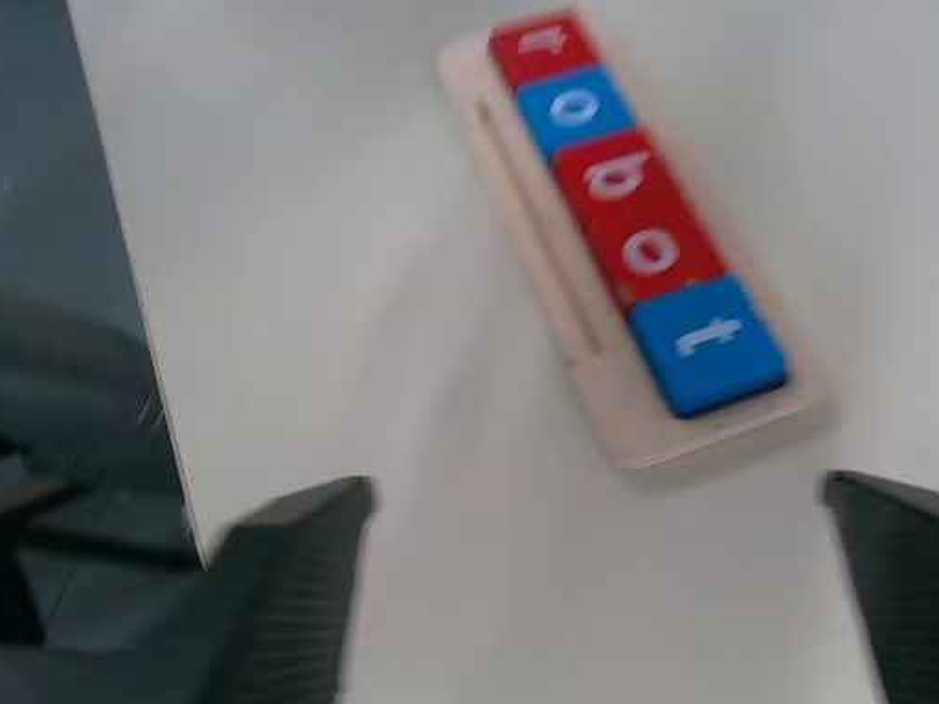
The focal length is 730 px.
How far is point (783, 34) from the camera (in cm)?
23.9
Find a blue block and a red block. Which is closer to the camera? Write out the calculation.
Blue block: at (710, 348), depth ≈ 18.0 cm
Red block: at (550, 45), depth ≈ 23.7 cm
Compare the depths: 18.0 < 23.7
Closer: blue block
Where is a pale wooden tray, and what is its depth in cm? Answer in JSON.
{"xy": [640, 431], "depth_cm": 18.4}
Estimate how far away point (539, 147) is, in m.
0.221
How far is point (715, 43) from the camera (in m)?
0.238
